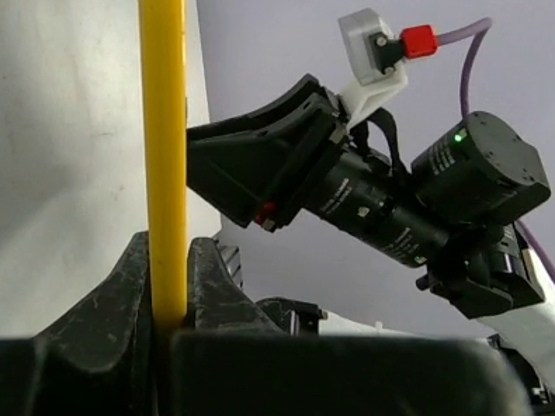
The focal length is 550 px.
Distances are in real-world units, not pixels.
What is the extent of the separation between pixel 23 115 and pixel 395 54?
0.240m

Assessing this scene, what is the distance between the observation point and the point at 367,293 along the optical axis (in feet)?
2.892

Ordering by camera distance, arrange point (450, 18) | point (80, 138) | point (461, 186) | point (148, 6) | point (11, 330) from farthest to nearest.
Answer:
point (450, 18)
point (80, 138)
point (461, 186)
point (11, 330)
point (148, 6)

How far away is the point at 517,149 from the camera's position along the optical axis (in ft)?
1.216

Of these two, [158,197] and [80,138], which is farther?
[80,138]

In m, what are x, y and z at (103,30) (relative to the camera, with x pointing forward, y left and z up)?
(0.467, 0.154, 0.158)

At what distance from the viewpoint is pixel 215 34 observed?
822 millimetres

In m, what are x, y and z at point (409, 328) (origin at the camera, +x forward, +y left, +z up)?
(0.883, -0.198, -0.183)

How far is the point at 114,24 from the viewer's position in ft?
1.616

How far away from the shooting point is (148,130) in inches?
2.98

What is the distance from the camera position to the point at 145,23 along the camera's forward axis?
68 mm

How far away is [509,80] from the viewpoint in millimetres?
794

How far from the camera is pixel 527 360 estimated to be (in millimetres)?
537

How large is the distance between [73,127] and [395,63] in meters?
0.238

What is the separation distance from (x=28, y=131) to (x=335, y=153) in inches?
7.91

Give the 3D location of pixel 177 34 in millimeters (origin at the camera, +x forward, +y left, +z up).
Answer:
(70, 13, 23)

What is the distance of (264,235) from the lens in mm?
883

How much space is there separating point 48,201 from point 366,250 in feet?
1.918

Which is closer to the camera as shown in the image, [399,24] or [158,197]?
[158,197]

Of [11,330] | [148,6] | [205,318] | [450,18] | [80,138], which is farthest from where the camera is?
[450,18]

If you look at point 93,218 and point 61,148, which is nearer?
point 61,148

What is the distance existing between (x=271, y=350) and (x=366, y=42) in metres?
0.337

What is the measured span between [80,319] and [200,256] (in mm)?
41
